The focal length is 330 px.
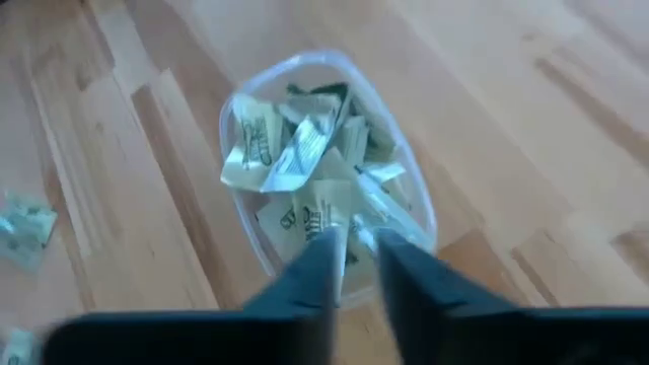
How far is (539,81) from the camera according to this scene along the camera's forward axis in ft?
0.73

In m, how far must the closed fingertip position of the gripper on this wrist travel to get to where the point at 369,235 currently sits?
0.09

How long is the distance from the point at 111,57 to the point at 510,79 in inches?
14.12

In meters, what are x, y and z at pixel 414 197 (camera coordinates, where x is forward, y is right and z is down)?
(0.220, 0.058, 0.009)

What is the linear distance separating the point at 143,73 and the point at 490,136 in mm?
303

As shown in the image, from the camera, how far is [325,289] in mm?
66

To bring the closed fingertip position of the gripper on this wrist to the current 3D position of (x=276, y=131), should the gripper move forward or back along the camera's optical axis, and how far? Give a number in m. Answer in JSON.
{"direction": "forward", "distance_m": 0.096}

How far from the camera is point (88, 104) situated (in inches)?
12.25

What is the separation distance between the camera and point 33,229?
0.923ft

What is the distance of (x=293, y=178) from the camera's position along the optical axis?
186 mm

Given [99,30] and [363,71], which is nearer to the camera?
[363,71]

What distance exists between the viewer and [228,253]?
0.24 meters

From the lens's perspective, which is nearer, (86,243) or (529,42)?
(529,42)

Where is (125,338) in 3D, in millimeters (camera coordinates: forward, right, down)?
(36, -22, 17)

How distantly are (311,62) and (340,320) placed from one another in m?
0.20

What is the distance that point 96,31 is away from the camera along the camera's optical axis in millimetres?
338

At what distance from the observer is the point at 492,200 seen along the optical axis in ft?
0.68

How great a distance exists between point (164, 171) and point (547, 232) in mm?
279

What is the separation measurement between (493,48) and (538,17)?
39 millimetres

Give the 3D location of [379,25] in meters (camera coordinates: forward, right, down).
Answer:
(0.263, 0.042, -0.127)

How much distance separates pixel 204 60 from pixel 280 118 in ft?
0.45

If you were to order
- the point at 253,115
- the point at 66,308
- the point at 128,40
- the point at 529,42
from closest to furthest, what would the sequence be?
the point at 253,115 < the point at 529,42 < the point at 66,308 < the point at 128,40

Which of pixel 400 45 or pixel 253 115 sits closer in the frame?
pixel 253 115

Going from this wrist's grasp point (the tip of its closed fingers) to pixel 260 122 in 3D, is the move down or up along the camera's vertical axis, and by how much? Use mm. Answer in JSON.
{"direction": "up", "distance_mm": 58}

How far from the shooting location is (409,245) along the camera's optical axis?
9.2 centimetres

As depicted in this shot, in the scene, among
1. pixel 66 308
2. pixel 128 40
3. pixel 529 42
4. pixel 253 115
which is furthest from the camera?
pixel 128 40

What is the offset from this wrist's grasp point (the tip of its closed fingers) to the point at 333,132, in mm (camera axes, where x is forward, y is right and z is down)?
(84, -7, -49)
